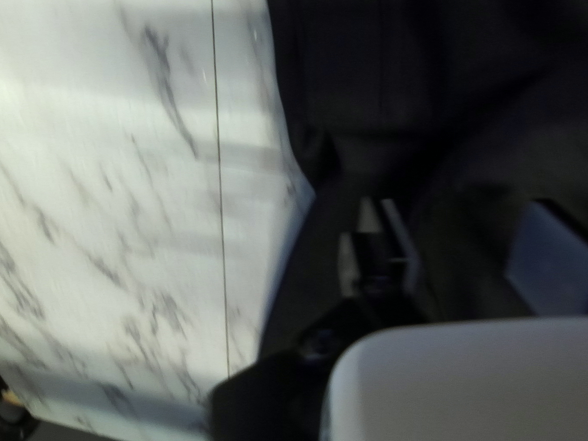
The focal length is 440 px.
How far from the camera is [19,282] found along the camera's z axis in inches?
14.25

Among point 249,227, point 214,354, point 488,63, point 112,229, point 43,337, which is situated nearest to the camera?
point 488,63

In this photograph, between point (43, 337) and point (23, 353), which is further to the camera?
point (23, 353)

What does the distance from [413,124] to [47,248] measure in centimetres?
27.4

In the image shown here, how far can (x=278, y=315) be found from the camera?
31.2 cm

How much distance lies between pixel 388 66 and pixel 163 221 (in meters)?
0.17

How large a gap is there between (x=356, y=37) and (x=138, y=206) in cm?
16.9

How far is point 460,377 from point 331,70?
0.15m

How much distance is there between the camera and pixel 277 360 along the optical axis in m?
0.10

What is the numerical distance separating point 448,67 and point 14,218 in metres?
0.29

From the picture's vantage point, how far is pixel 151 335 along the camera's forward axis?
377 mm

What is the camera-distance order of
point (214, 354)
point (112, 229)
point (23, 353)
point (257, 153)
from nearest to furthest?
point (257, 153) < point (112, 229) < point (214, 354) < point (23, 353)

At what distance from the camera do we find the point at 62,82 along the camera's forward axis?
23.1 cm

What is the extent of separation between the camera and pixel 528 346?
0.260ft

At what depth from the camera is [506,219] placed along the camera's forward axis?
0.22m

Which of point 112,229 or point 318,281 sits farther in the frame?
point 112,229

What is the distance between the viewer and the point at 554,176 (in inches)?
8.03

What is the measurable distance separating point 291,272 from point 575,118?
0.16 m

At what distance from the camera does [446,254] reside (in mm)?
243

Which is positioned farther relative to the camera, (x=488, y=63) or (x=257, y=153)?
(x=257, y=153)

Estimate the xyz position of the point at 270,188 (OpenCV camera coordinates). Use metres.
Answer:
(-0.013, -0.018, 0.251)

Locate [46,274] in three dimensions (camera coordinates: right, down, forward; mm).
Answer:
(-198, 43, 348)

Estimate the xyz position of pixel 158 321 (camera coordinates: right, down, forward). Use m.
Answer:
(-0.112, 0.083, 0.362)
